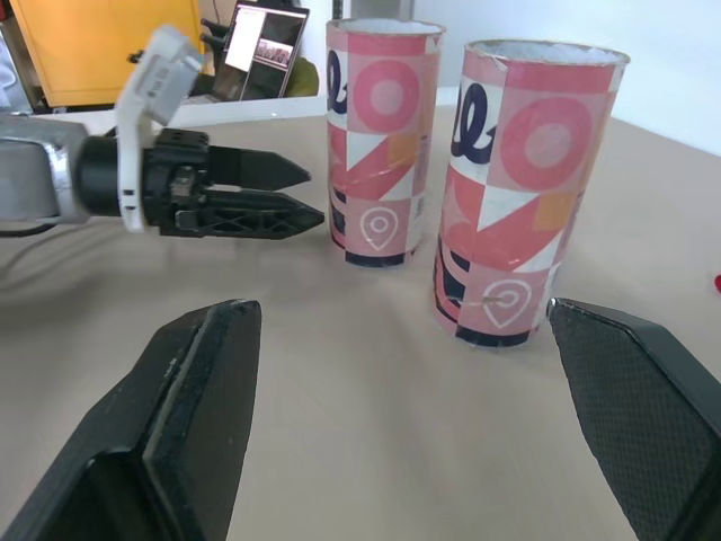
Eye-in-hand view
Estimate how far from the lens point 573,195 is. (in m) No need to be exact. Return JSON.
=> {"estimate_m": 0.20}
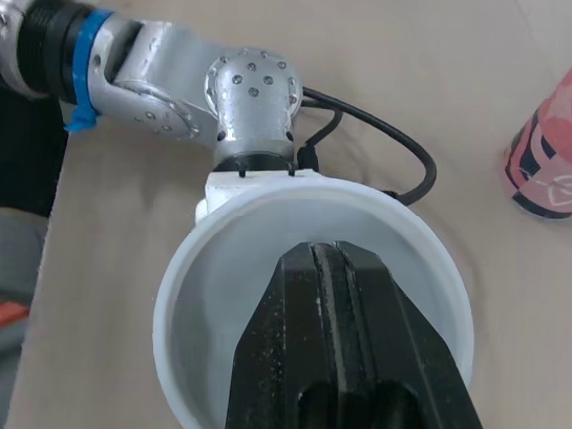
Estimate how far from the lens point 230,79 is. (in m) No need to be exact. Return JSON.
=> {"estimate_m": 0.21}
